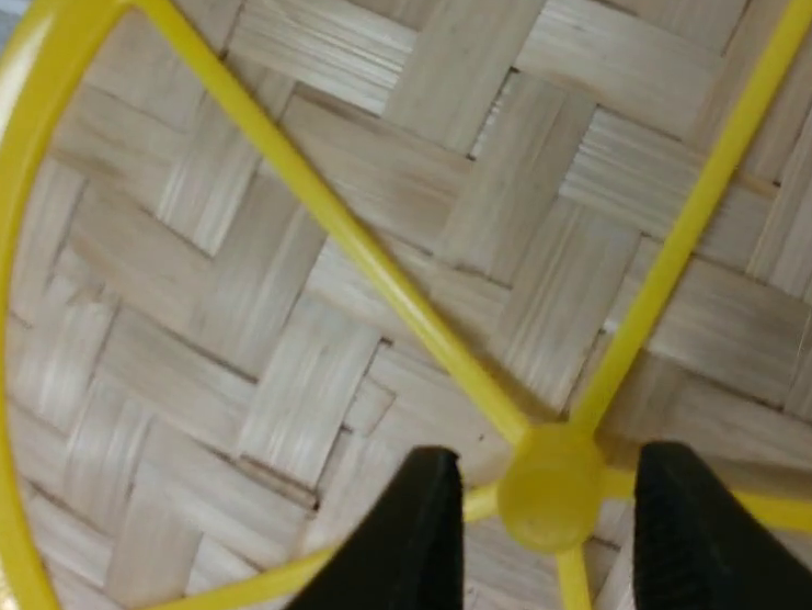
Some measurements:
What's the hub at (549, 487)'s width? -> 1.4cm.
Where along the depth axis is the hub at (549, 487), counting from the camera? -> 13.8cm.
